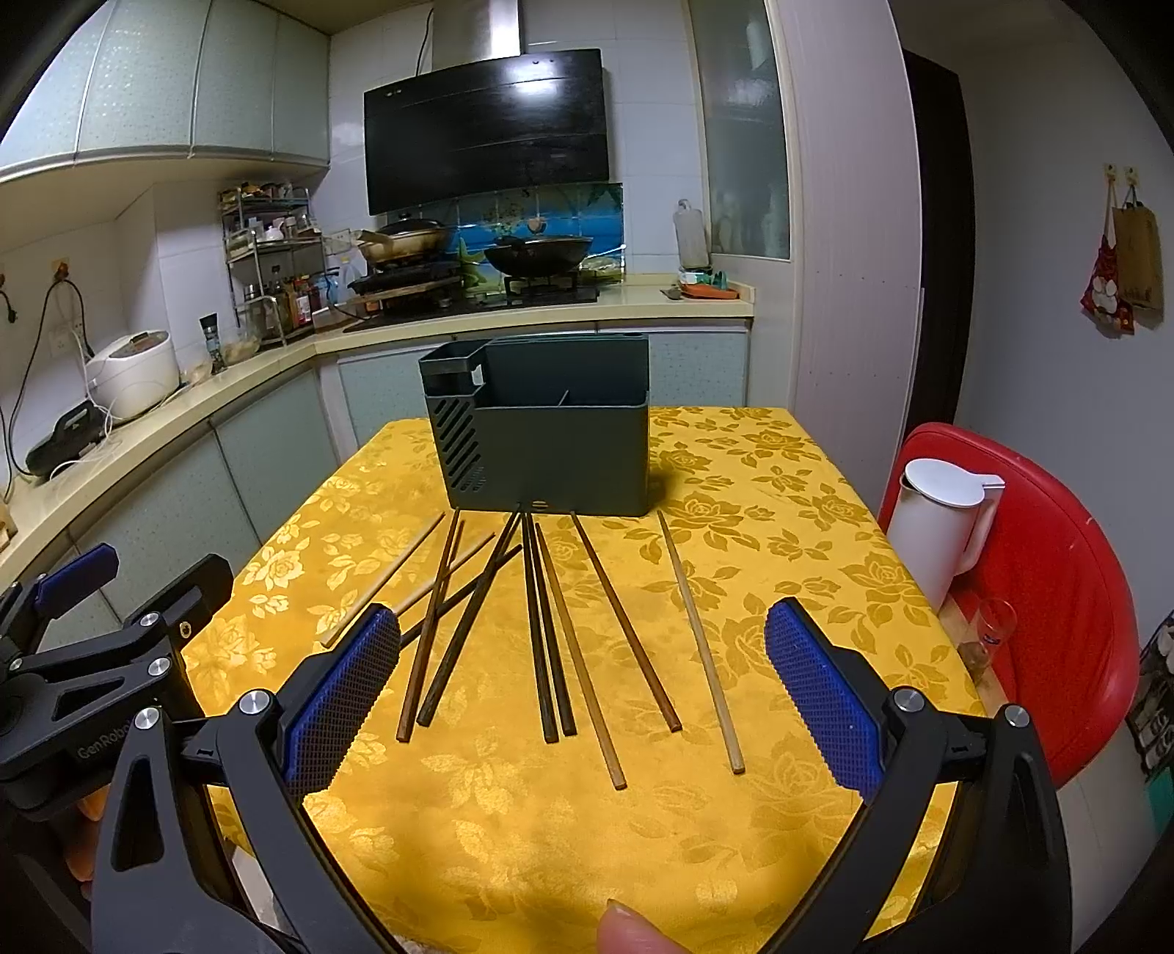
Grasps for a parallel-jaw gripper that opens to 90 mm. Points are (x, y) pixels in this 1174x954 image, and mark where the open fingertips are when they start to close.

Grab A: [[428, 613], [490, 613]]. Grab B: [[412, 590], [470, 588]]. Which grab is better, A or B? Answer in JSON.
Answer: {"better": "B", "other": "blocked"}

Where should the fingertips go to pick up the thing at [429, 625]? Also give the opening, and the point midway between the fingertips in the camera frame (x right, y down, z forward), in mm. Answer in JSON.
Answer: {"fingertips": [[422, 599], [466, 598]], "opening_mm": 38, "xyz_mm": [-112, 94, 343]}

